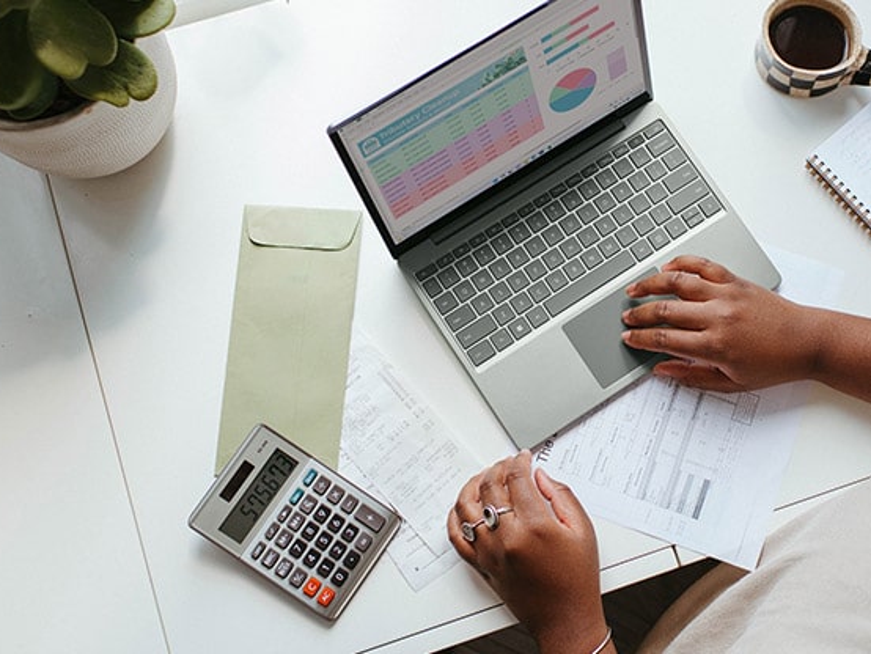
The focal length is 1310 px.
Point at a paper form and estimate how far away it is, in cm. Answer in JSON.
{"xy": [692, 448], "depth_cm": 116.9}
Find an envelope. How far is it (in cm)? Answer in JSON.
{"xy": [291, 329], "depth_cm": 116.9}
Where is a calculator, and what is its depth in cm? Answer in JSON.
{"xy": [294, 522], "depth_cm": 113.1}
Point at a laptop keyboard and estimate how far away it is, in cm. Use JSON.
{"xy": [568, 241], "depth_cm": 119.6}
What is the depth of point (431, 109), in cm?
106.6
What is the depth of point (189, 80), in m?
1.216
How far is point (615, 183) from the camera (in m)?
1.211
